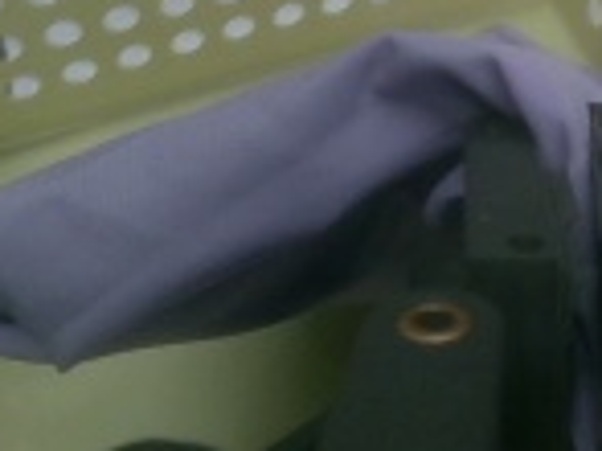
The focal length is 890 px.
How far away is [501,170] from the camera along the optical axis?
0.307 feet

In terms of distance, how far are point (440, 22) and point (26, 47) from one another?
121 millimetres

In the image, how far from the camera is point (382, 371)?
0.223ft

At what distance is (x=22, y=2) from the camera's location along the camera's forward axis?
0.232 m

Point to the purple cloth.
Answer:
(223, 190)

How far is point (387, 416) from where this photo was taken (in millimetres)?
63

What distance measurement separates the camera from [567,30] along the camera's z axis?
0.274 metres

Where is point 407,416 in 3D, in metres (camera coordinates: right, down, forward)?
(0.008, 0.013, 0.063)

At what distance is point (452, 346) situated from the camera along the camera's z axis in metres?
0.070

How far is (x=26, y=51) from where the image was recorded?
0.802 ft

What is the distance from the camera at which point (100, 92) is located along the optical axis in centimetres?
26.3

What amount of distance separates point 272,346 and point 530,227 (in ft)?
0.532

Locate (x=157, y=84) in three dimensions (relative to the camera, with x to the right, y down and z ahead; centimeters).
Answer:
(-4.0, -4.1, 26.7)
